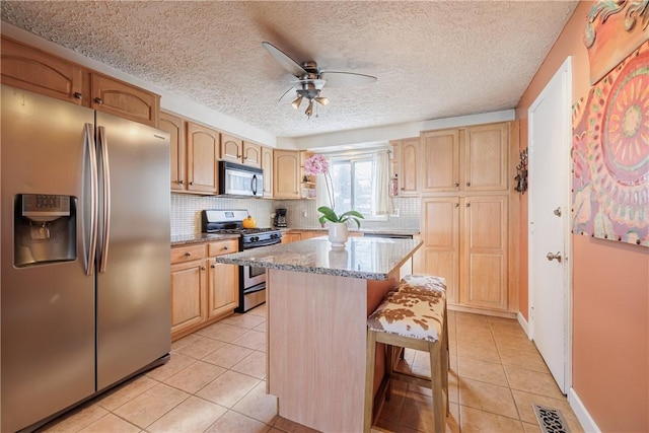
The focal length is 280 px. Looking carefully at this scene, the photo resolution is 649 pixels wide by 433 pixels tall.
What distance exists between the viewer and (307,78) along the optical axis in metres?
2.05

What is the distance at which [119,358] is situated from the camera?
6.14 feet

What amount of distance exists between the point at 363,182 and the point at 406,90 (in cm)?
199

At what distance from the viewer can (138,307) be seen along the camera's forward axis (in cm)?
198

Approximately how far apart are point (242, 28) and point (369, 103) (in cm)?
163

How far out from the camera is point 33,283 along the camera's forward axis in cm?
147

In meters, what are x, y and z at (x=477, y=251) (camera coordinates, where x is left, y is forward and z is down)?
(-1.80, 3.29, 0.42)

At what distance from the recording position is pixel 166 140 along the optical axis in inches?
85.3

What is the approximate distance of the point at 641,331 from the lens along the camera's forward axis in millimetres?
1074

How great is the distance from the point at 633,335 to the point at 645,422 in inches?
12.2

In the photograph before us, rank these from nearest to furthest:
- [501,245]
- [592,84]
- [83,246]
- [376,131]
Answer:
1. [592,84]
2. [83,246]
3. [501,245]
4. [376,131]

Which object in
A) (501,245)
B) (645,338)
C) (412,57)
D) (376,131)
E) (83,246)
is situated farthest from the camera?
(376,131)

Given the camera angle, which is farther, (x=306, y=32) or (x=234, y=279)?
(x=234, y=279)

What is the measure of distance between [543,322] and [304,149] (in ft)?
11.8

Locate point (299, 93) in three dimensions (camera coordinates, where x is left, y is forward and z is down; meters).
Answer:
(0.20, 2.20, -0.97)

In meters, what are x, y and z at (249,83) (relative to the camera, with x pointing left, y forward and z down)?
(0.68, 2.54, -1.21)

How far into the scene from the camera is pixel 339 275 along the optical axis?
3.94ft

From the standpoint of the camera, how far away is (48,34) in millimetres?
1823

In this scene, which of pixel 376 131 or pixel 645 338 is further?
pixel 376 131

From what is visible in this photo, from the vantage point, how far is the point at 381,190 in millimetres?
4316

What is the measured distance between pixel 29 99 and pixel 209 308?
2.18 metres

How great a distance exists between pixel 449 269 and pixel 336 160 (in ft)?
8.08

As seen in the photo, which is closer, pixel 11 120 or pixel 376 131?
pixel 11 120
